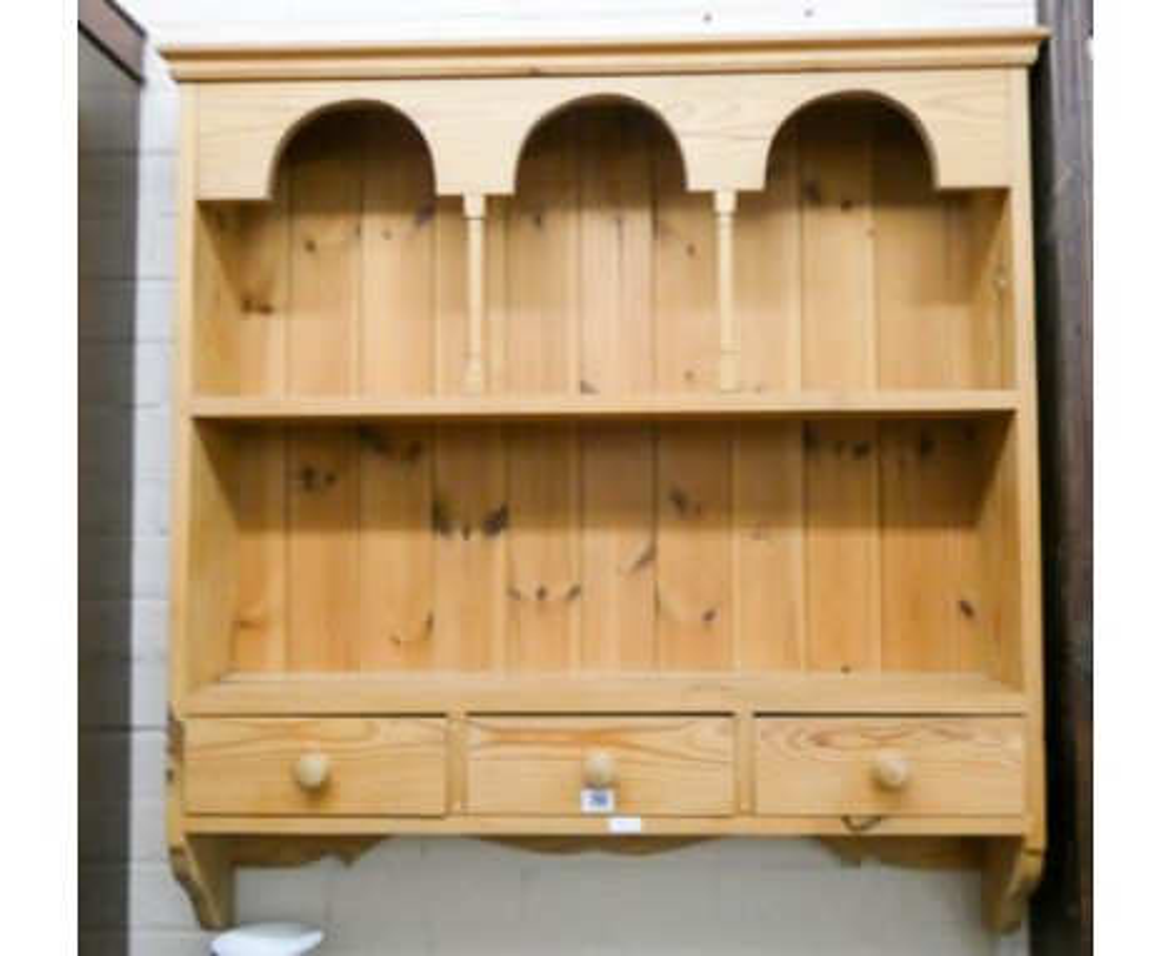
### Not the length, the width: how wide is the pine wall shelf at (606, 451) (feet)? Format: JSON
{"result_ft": 2.7}

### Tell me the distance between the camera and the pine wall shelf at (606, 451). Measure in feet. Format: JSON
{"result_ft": 5.0}

